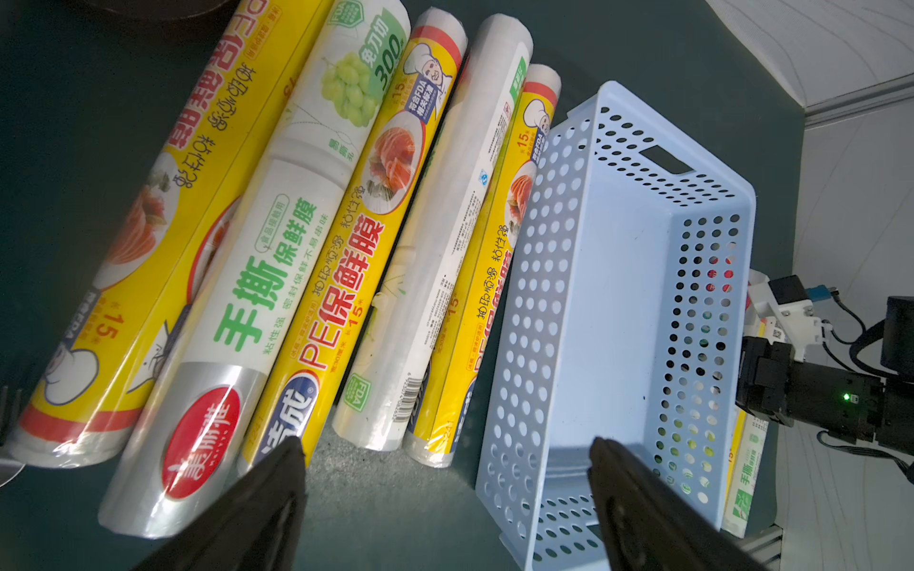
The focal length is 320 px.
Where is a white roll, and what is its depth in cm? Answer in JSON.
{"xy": [414, 296], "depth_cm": 21.0}
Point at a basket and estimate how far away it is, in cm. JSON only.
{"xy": [617, 363], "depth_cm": 36.5}
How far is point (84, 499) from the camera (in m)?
0.172
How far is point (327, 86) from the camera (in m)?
0.181
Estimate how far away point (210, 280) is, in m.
0.163
